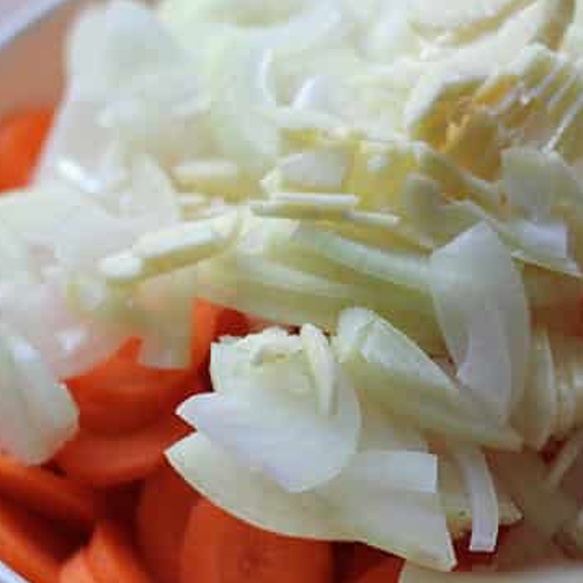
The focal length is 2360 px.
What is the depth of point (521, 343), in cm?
35.8
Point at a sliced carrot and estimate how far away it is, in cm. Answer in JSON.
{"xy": [25, 485], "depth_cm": 37.8}
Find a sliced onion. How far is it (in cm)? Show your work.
Location: (320, 507)
Edges: (167, 458), (451, 546)
Size in pixels = sqrt((451 - 167)^2 + (546 - 458)^2) = 297 px
Real size: about 4.4 cm
Distance from the camera = focal length * real size / size in pixels = 2360 * 4.4 / 297 = 35.0 cm
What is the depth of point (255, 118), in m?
0.384
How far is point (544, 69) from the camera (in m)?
0.365
